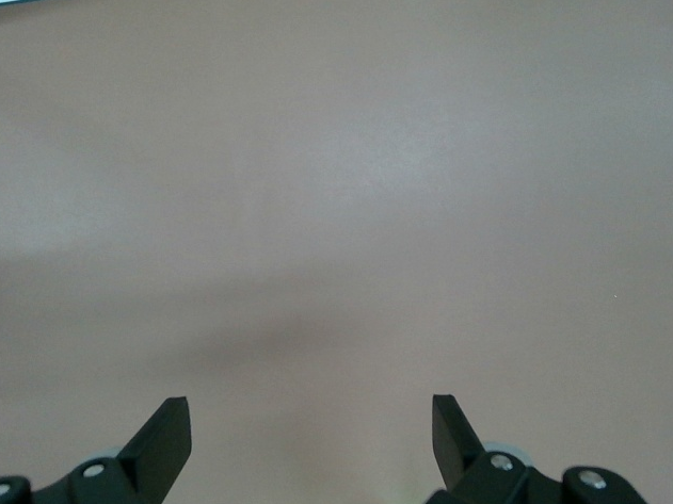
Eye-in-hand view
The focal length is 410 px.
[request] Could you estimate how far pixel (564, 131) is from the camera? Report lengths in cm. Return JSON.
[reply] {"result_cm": 62.4}
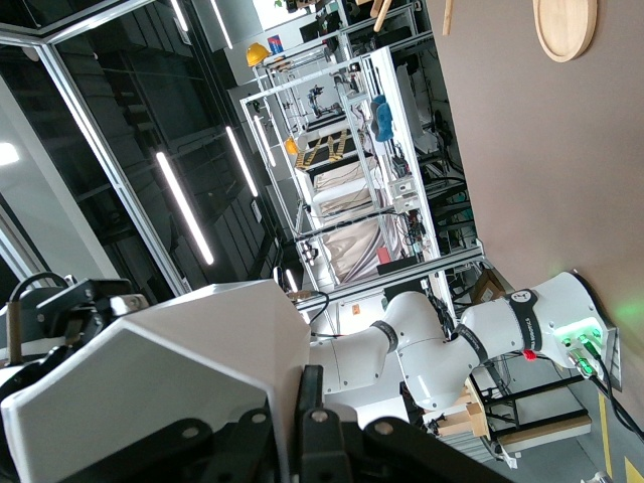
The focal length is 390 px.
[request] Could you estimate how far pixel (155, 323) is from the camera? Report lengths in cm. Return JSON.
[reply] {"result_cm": 12.8}
